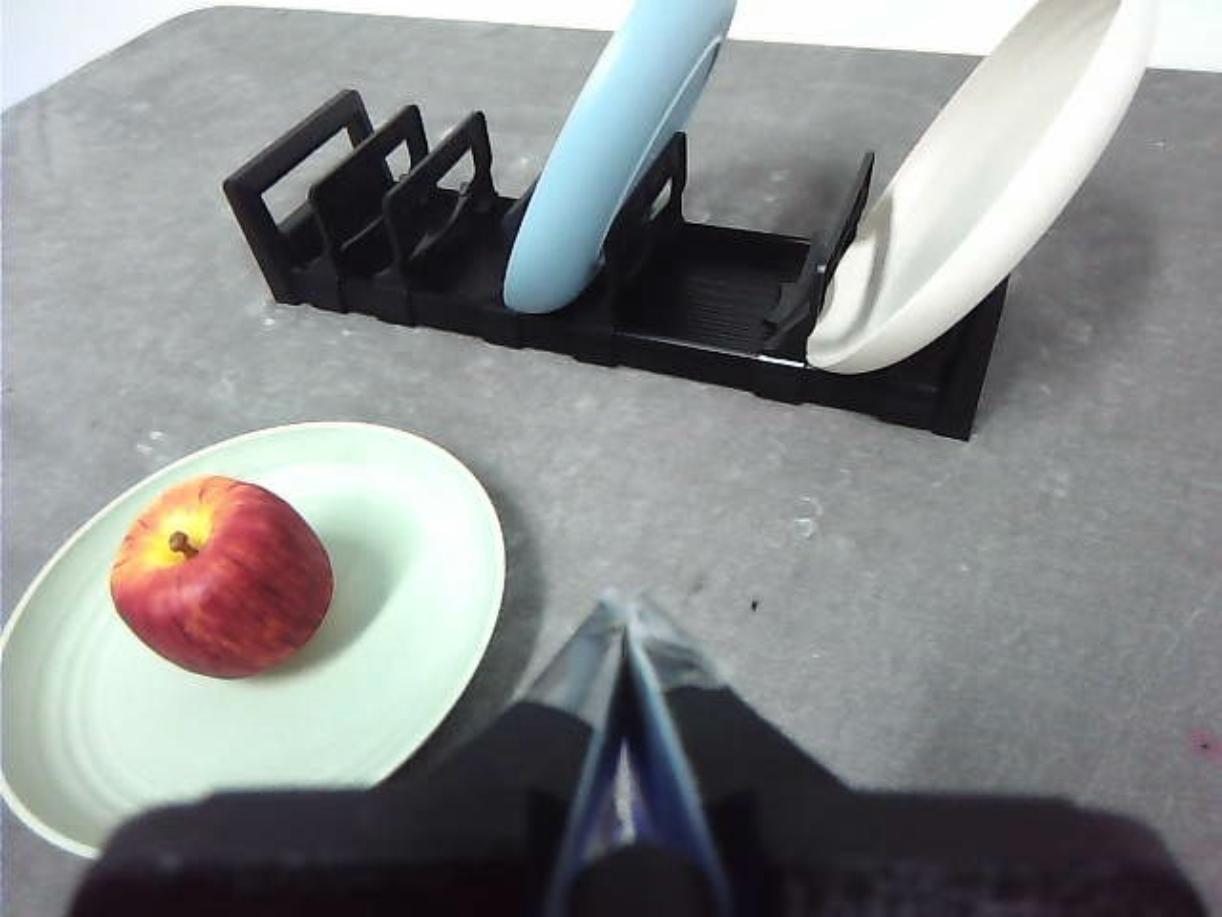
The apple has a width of 0.07 metres.
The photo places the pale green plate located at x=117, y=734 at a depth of 0.32 metres.
